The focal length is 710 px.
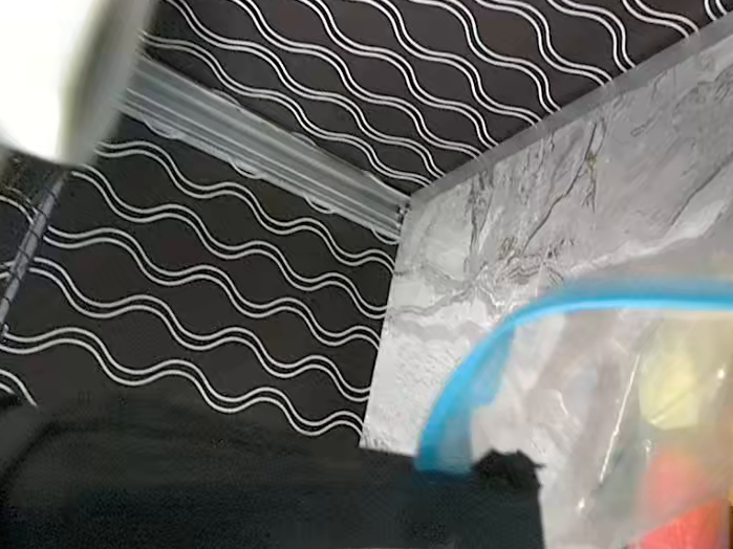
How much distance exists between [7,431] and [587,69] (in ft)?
1.630

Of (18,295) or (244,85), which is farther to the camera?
(244,85)

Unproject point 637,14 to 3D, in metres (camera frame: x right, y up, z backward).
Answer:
(0.193, 0.176, -0.464)

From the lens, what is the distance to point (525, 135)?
1.922 feet

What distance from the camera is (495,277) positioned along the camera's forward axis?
0.538 m

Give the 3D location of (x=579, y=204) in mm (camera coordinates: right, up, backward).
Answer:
(152, 47, -476)

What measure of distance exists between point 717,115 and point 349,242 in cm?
43.5

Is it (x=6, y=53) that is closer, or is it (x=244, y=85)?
(x=6, y=53)

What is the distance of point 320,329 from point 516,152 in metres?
0.257

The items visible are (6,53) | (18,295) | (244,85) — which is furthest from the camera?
(244,85)

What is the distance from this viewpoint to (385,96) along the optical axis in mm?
628

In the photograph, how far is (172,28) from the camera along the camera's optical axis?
2.037ft

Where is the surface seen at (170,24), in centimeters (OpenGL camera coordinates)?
(-15.1, 19.4, -61.5)

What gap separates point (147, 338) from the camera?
0.637 meters

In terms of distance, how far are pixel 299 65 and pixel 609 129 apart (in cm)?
27.9

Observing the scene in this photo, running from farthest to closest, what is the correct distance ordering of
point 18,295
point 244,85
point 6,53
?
point 244,85, point 18,295, point 6,53

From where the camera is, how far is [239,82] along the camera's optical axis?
66.0 centimetres

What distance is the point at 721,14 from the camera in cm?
43.8

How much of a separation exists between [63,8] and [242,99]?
23.64 inches

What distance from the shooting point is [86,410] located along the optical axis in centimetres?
12.3

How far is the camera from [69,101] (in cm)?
9.9

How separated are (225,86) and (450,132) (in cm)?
20.4

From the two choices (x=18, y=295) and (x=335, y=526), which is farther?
(x=18, y=295)
